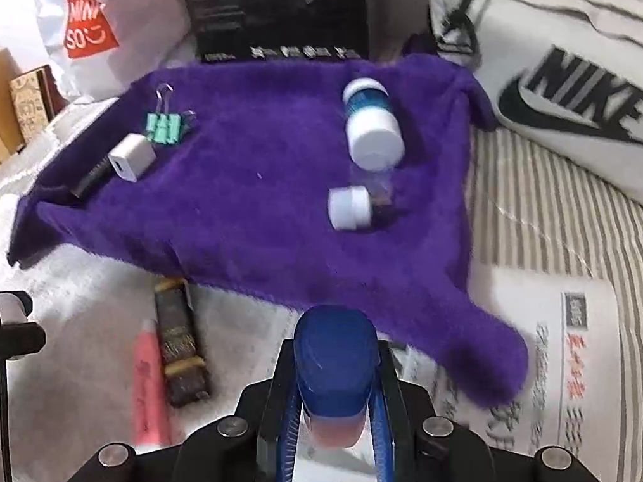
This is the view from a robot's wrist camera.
1. depth from camera for the cream Nike bag
I need it in inches.
About 7.3 inches.
2. How far should the jaws open to grab the bottle at (374, 137)? I need it in inches.
About 1.4 inches.
